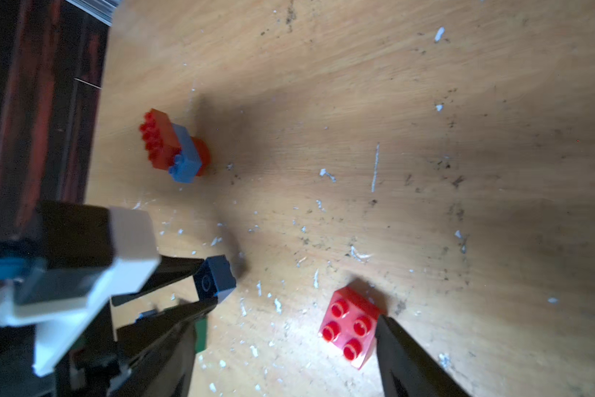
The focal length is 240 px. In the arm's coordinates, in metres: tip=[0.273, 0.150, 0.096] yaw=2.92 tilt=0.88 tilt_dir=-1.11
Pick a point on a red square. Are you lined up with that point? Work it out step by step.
Red square: at (348, 326)
Going straight down, the gripper lands at: (353, 298)
Offset right in the picture ≈ -0.003 m
Offset up in the picture ≈ -0.016 m
Picture right, in the arm's axes = (cos(yaw), sin(yaw)) = (cos(2.92), sin(2.92)) = (-0.976, 0.220)
Picture up, in the arm's axes = (-sin(yaw), cos(yaw)) = (-0.220, -0.976)
Move = offset right * picture right + offset up * picture up = -0.003 * (-0.976, 0.220) + (-0.016) * (-0.220, -0.976) = (0.006, 0.015) m
New position = tip + move = (0.273, 0.150) + (0.006, 0.015) = (0.279, 0.165) m
Distance to move = sqrt(0.006^2 + 0.015^2) = 0.016 m
Lined up (within 0.02 m)? 0.016 < 0.02, so yes
